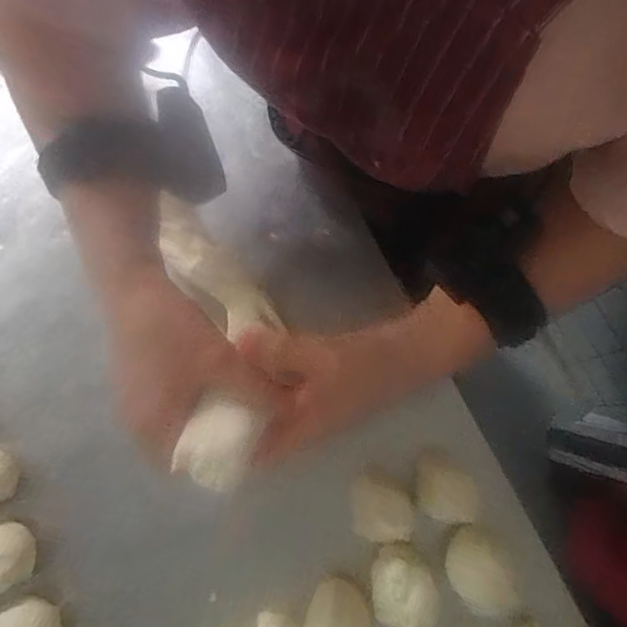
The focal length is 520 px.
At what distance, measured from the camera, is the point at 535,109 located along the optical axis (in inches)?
8.47

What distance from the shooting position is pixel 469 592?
36.8 cm

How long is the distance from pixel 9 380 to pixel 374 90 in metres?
0.40

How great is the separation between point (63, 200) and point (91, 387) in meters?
0.20

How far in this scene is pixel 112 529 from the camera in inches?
17.48

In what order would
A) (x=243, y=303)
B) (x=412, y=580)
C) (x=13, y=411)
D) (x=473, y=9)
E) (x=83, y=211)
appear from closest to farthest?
(x=473, y=9) → (x=83, y=211) → (x=412, y=580) → (x=243, y=303) → (x=13, y=411)

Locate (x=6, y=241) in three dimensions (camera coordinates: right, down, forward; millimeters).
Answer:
(-274, -68, 492)

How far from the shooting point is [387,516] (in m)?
0.37

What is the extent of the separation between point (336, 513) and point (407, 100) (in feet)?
1.03

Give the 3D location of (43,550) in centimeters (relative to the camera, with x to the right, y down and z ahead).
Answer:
(-20.7, 18.0, 44.7)

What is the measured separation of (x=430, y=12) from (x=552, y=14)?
4.7 cm

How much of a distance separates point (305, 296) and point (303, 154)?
12.4 cm

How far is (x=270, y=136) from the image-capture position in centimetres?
48.9

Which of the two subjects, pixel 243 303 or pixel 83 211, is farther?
pixel 243 303

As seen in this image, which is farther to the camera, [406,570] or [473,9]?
[406,570]

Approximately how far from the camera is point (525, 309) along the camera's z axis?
32.4 centimetres

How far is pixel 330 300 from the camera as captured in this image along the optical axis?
449 mm

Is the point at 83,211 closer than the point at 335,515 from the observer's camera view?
Yes

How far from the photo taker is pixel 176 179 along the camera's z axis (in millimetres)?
322

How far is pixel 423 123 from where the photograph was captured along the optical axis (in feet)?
0.75

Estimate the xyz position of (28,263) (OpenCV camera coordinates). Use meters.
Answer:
(-0.250, -0.047, 0.485)

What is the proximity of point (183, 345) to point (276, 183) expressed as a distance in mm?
224

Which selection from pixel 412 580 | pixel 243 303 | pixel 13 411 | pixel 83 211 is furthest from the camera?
pixel 13 411
